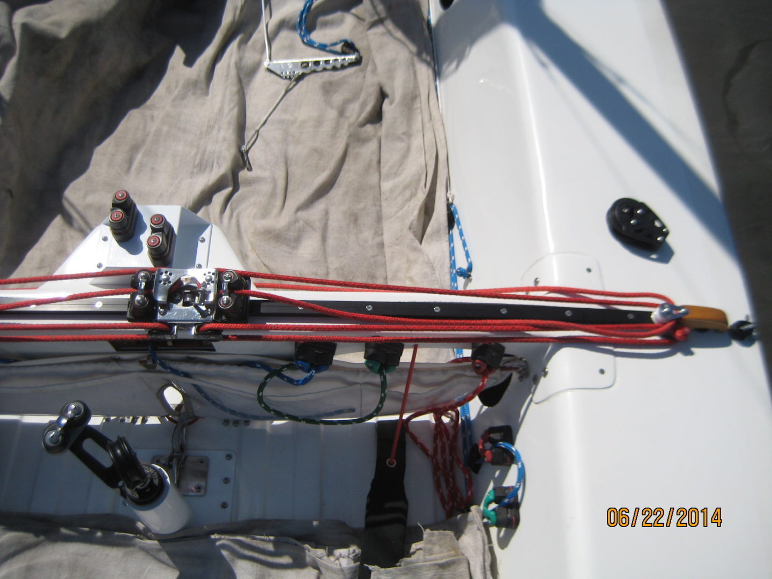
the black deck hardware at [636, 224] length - 4.0 inches
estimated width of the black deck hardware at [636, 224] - 2.8 inches
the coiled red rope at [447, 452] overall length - 7.8 inches
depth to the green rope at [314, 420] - 36.9 inches
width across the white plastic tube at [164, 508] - 3.6 inches
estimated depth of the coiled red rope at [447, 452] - 42.1 inches
